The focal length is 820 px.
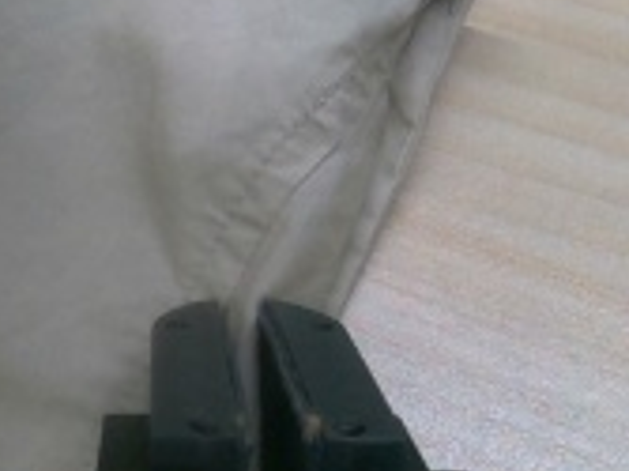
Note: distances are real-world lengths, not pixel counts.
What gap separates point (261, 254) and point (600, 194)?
0.057 meters

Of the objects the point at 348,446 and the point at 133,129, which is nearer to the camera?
the point at 348,446

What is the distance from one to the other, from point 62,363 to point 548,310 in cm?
6.8

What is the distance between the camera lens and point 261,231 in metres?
0.100

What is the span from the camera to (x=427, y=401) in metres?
0.114

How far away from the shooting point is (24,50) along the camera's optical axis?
11.8 centimetres

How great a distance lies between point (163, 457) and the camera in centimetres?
6.9

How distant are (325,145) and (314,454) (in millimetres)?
47

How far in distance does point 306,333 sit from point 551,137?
0.063 m

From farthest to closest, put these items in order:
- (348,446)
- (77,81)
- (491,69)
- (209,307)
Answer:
(491,69)
(77,81)
(209,307)
(348,446)

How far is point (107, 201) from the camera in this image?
104 millimetres

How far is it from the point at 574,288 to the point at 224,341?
58mm

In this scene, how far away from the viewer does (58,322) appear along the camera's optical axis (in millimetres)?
95

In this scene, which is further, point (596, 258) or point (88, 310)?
point (596, 258)

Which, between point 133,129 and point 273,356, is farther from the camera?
point 133,129

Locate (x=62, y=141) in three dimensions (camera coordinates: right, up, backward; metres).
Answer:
(-0.035, 0.013, -0.110)

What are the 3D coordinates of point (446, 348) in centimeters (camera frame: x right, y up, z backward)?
(1.8, -1.6, -11.8)

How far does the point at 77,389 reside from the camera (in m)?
0.092

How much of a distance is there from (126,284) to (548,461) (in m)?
0.059

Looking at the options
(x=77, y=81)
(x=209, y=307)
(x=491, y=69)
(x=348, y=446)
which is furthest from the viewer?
(x=491, y=69)

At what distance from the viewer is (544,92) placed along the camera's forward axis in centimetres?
13.8

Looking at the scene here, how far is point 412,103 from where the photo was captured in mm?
115

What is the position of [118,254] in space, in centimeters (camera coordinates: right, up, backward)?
(-2.4, -0.2, -10.0)
